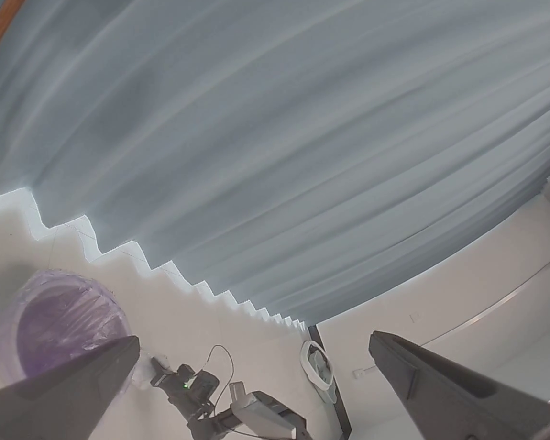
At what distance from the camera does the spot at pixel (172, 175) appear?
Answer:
The depth is 23.0 inches.
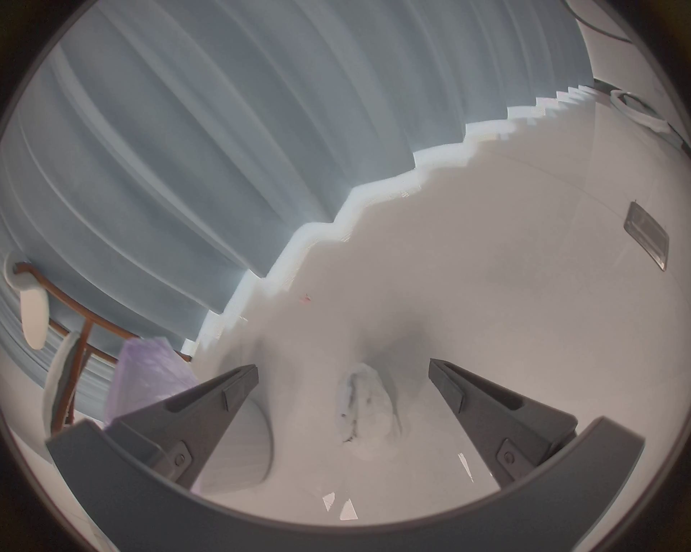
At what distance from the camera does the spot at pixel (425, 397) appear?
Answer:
The depth is 7.3 inches.
